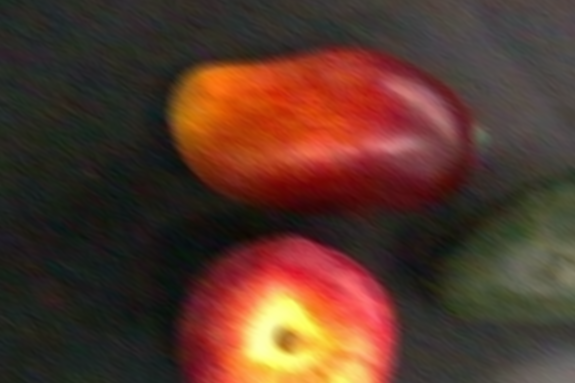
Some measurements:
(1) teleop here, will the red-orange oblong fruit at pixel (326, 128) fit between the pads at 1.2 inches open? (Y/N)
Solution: N.
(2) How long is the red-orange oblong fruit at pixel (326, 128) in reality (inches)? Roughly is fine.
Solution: It comes to about 5 inches.
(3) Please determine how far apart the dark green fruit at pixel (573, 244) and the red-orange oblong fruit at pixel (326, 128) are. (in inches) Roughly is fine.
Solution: About 4 inches apart.
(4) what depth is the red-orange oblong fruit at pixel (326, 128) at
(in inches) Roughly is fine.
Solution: The depth is 13 inches.
